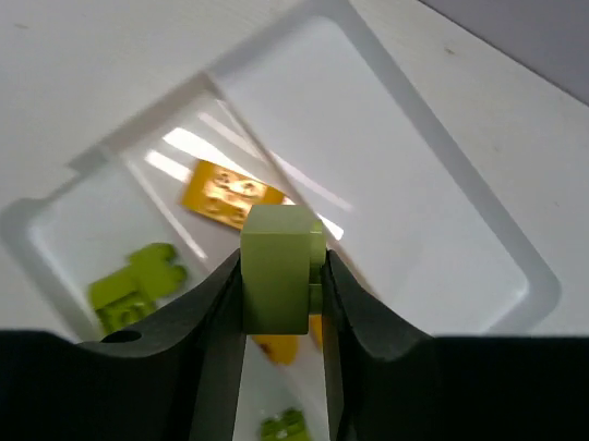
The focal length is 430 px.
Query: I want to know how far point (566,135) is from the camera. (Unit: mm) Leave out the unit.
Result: 319
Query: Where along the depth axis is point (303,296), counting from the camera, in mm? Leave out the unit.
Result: 127
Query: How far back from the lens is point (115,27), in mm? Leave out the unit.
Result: 295
